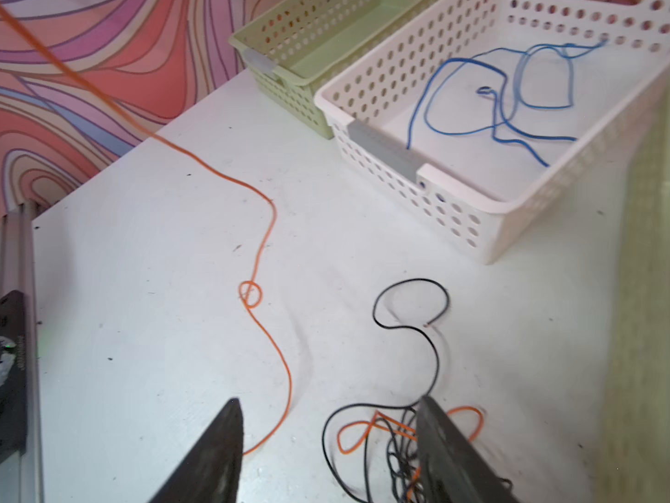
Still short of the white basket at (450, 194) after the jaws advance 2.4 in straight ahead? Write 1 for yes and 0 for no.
1
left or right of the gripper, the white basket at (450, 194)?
The white basket at (450, 194)? right.
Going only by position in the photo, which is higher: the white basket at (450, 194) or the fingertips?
The white basket at (450, 194) is higher in the photo.
